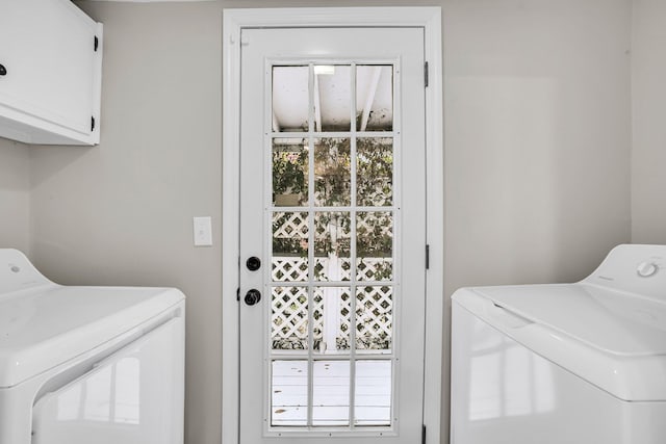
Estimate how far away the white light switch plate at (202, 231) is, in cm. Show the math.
Opposite edges: (202, 216), (203, 246)
Real size ≈ 13.1 cm
Apparent size = √((203 − 202)² + (246 − 216)²) = 30 px
Focal length ≈ 350 px
Distance from the camera = focal length × real size / apparent size = 350 × 13.1 / 30 = 152.8 cm
